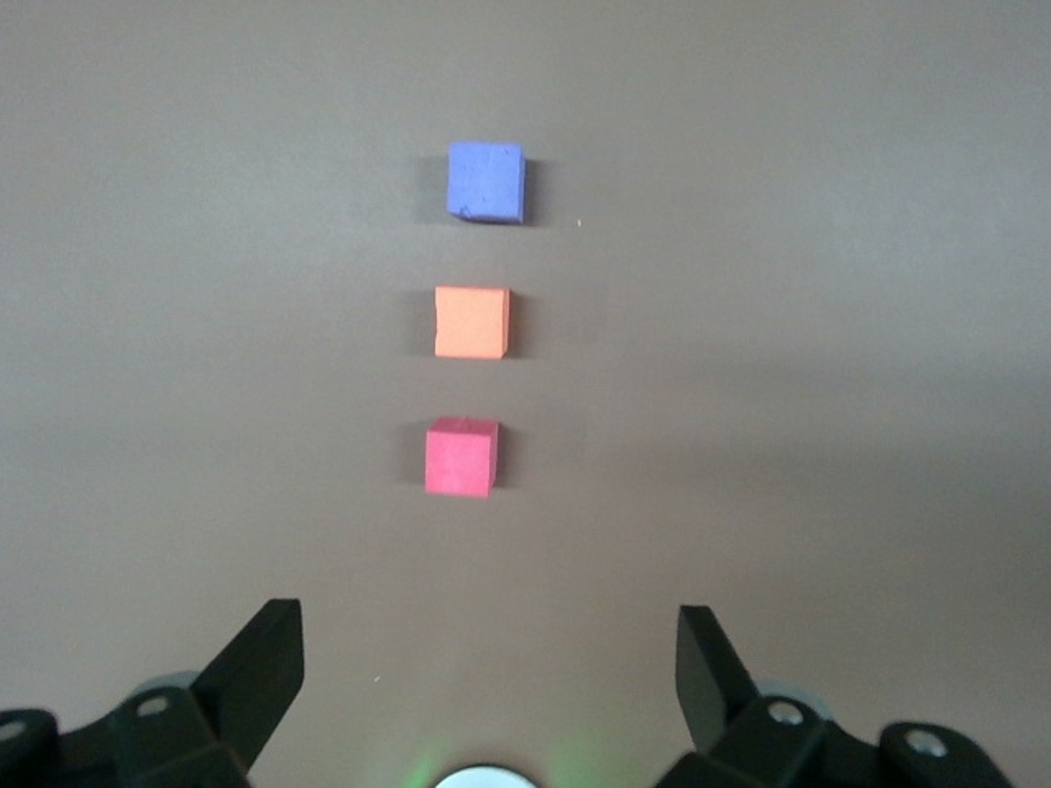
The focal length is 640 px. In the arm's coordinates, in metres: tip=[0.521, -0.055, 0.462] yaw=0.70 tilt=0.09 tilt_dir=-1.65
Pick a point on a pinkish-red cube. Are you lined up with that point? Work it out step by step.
Pinkish-red cube: pixel (462, 444)
Where the gripper would land: (549, 393)
Gap right in the picture ~ -0.078 m
Gap up in the picture ~ -0.038 m
Picture right, in the arm's axes = (cos(yaw), sin(yaw)) = (cos(0.70), sin(0.70)) = (0.765, 0.644)
Picture up, in the arm's axes = (-sin(yaw), cos(yaw)) = (-0.644, 0.765)
Move = gap right * picture right + gap up * picture up = -0.078 * (0.765, 0.644) + (-0.038) * (-0.644, 0.765) = (-0.035, -0.079) m
Target = tip + move = (0.521, -0.055) + (-0.035, -0.079) = (0.486, -0.134) m
Distance to move = sqrt((-0.035)**2 + (-0.079)**2) = 0.086 m
Lined up (within 0.02 m)? 0.086 >= 0.02, so no
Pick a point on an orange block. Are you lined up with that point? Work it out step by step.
Orange block: pixel (472, 312)
Where the gripper would land: (549, 393)
Gap right in the picture ~ -0.063 m
Gap up in the picture ~ 0.080 m
Picture right, in the arm's axes = (cos(yaw), sin(yaw)) = (cos(0.70), sin(0.70)) = (0.765, 0.644)
Picture up, in the arm's axes = (-sin(yaw), cos(yaw)) = (-0.644, 0.765)
Move = gap right * picture right + gap up * picture up = -0.063 * (0.765, 0.644) + 0.080 * (-0.644, 0.765) = (-0.100, 0.021) m
Target = tip + move = (0.521, -0.055) + (-0.100, 0.021) = (0.421, -0.034) m
Distance to move = sqrt((-0.100)**2 + 0.021**2) = 0.102 m
Lined up (within 0.02 m)? 0.102 >= 0.02, so no
